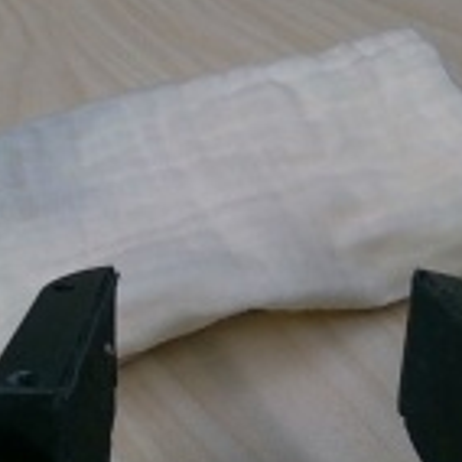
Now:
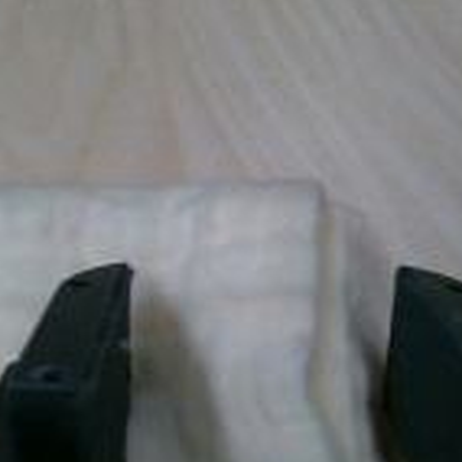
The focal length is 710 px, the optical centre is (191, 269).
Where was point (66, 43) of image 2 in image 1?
out of view
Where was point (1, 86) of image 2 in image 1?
out of view
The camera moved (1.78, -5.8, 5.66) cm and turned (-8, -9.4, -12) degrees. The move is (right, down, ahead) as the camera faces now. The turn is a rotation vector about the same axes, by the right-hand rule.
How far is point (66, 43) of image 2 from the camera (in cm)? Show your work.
Same point in image 1: out of view, so can't triangulate
Estimated depth ≈ 15.1 cm
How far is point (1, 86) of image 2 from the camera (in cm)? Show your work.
Same point in image 1: out of view, so can't triangulate
Estimated depth ≈ 14.7 cm
